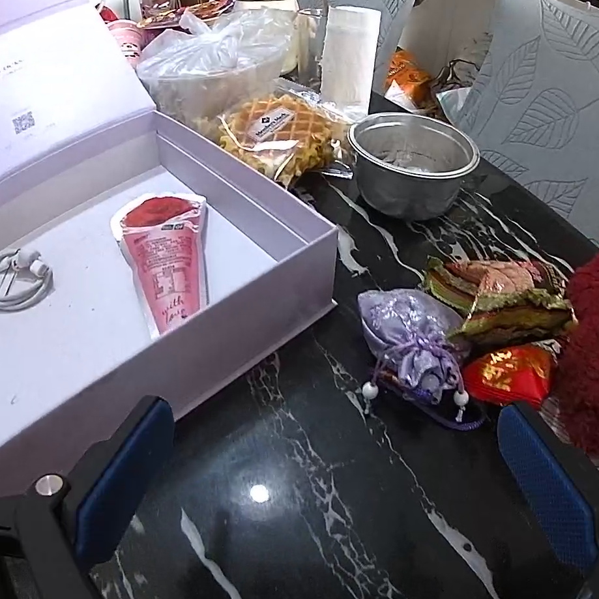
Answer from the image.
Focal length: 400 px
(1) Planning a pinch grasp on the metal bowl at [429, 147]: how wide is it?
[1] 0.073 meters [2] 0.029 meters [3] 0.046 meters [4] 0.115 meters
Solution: 1
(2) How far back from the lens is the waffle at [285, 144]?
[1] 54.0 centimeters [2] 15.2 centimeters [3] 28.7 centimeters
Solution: 3
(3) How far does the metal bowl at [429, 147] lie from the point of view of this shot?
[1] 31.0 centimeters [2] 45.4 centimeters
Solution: 1
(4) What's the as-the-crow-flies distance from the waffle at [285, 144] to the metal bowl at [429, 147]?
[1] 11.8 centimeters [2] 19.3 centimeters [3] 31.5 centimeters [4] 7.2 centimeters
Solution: 1
